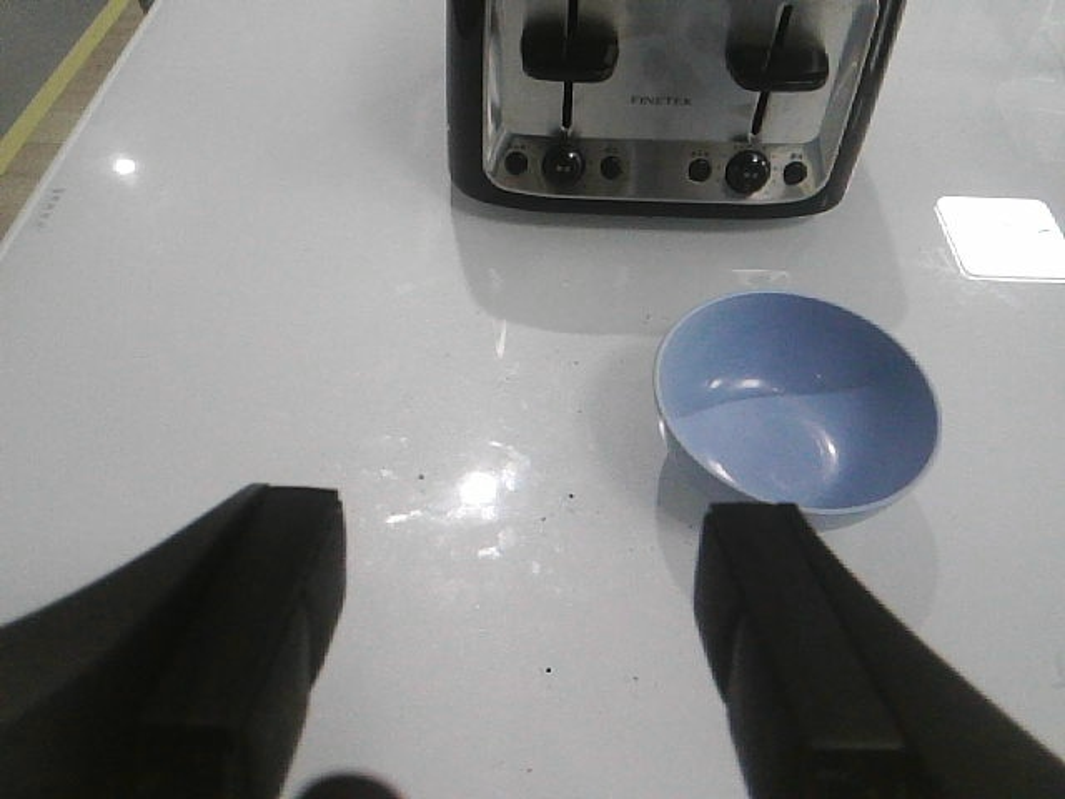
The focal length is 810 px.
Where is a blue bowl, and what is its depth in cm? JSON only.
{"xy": [786, 395], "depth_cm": 44.7}
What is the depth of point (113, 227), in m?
0.540
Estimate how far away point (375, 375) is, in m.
0.464
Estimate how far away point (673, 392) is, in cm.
42.2
